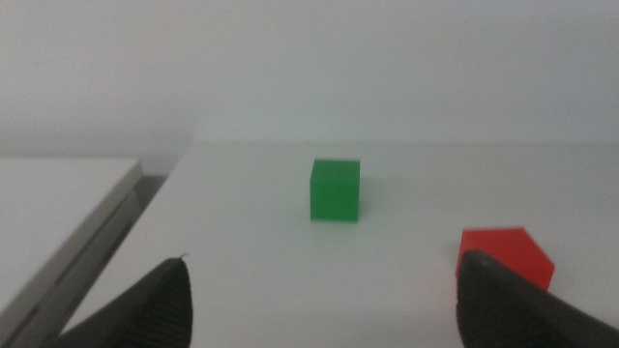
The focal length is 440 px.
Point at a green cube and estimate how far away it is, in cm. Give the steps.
Pixel: (334, 180)
Edges: (335, 159), (335, 219)
Apparent size = 219 − 159 = 60 px
Actual size ≈ 6.7 cm
Depth = focal length × actual size ÷ apparent size = 440 × 6.7 ÷ 60 = 49.1 cm
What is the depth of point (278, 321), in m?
0.35
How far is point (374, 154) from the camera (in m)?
0.63
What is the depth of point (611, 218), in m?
0.47
